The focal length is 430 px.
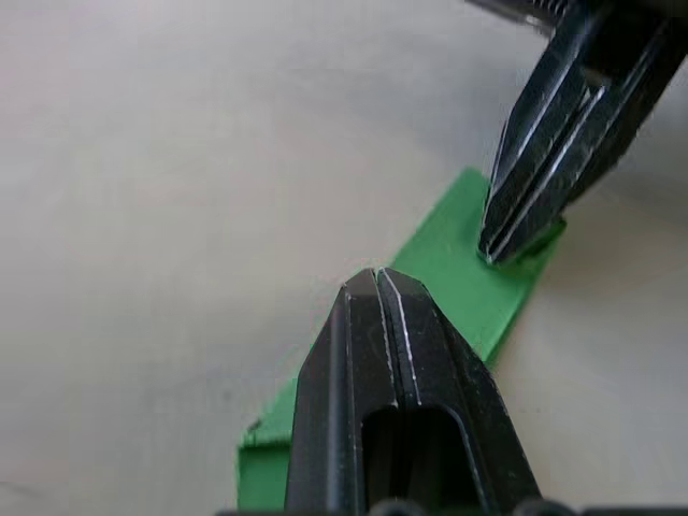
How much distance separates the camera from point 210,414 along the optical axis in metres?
0.090

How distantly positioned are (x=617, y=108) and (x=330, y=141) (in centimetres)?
8.0

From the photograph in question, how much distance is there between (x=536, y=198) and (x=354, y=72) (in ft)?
0.276

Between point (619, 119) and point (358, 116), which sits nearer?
point (619, 119)

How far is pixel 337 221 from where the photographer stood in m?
0.121

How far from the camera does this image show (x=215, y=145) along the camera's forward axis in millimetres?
132

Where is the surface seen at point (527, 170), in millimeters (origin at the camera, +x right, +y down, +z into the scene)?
(49, -23, 112)

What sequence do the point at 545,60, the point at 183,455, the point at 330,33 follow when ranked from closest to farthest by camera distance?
the point at 183,455
the point at 545,60
the point at 330,33

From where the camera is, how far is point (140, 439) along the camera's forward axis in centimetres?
8.6

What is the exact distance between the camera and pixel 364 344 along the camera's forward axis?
0.065m

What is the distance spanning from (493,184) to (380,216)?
0.107 feet

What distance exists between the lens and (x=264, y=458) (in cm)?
8.3

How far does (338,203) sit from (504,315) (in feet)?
0.182

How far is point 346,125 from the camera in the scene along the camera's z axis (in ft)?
0.467

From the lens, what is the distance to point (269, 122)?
0.140 meters

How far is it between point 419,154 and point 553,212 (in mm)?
46

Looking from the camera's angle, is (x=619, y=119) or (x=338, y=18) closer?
(x=619, y=119)

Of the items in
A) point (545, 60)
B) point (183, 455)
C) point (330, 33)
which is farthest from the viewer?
point (330, 33)

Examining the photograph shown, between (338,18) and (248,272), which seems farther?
(338,18)

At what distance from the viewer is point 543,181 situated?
4.35 inches

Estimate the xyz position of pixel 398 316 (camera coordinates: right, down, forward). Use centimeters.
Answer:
(0.9, 1.0, 7.0)

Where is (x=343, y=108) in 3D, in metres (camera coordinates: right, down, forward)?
(0.000, -0.051, 0.147)

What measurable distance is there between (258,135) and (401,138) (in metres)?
0.047
